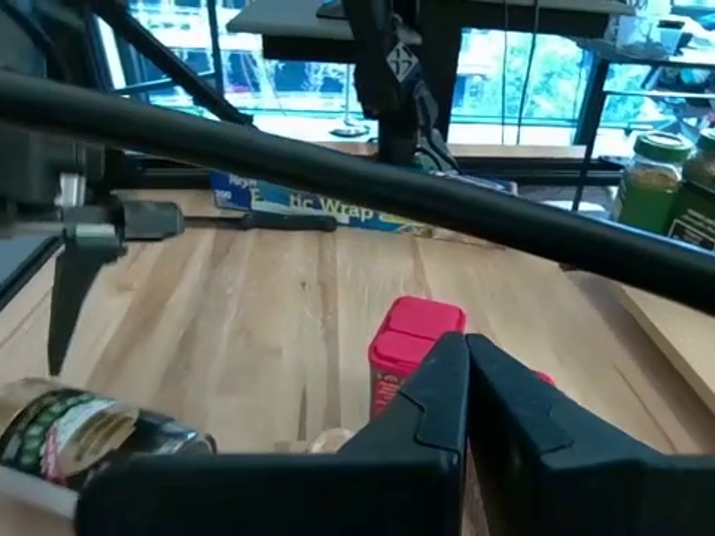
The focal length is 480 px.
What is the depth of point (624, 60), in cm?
201.5
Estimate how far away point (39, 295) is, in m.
0.413
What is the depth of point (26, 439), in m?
0.236
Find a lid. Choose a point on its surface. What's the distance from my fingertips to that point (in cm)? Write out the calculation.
Where the fingertips would meet: pixel (466, 352), depth ≈ 10.9 cm
Lid: pixel (660, 146), depth ≈ 40.4 cm
Ahead = object depth − fingertip depth = 40.4 − 10.9 = 29.5 cm
Right of the fingertips ≈ 19.2 cm
Down from the fingertips ≈ -12.3 cm
Distance = √(ahead² + right² + down²) = √(29.5² + 19.2² + (-12.3)²) = 37.3 cm
